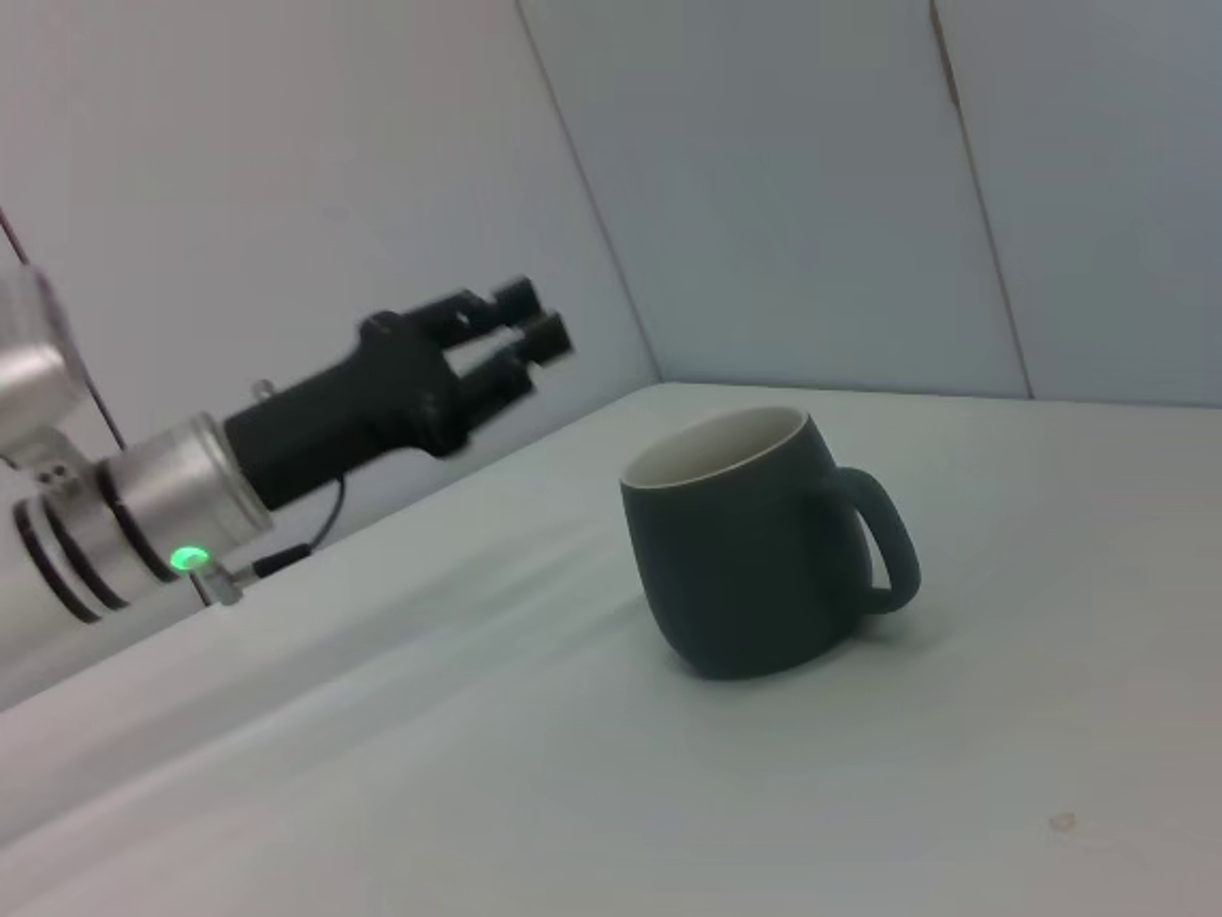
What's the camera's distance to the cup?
501mm

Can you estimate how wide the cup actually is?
110mm

